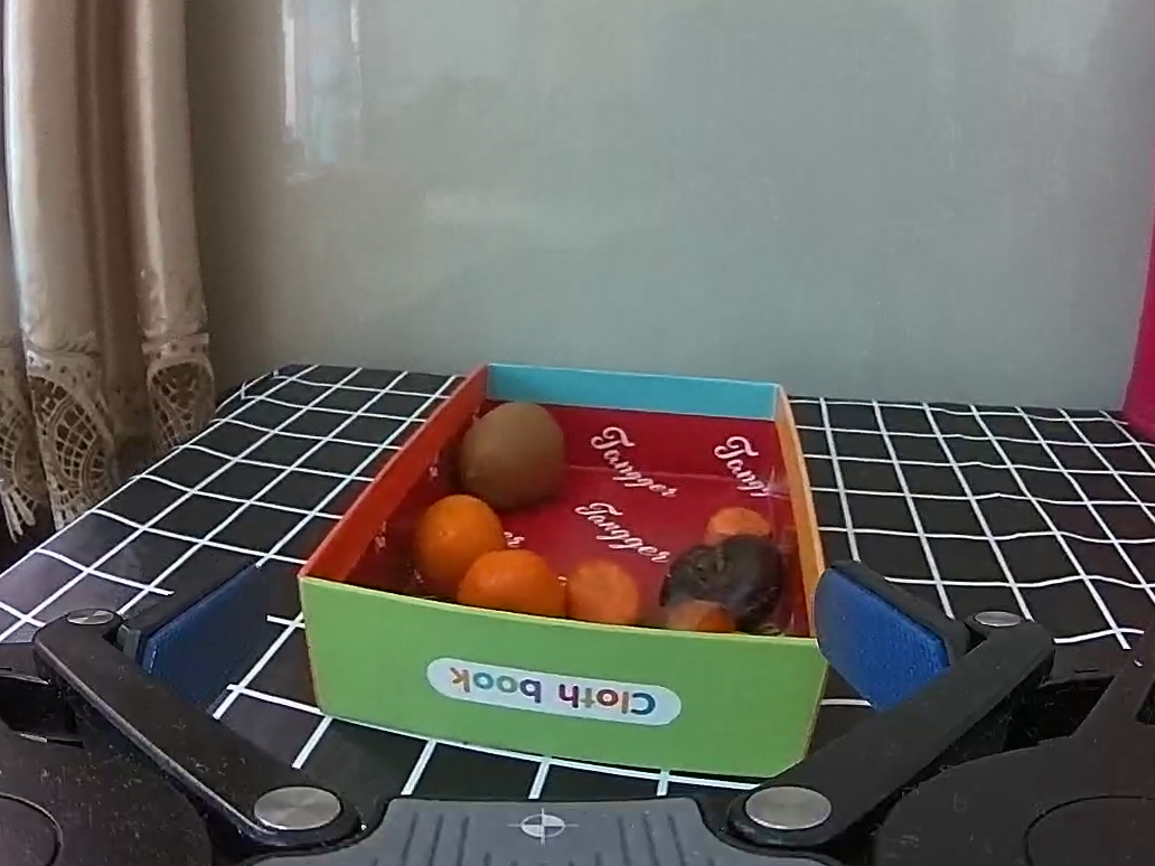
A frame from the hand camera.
1. If the brown kiwi is towed to the left on screen, is it being pulled toward the dark fruit at (724, 573)?
no
2. Turn the picture a quarter turn clockwise: would the brown kiwi be below or above the dark fruit at (724, 573)?
above
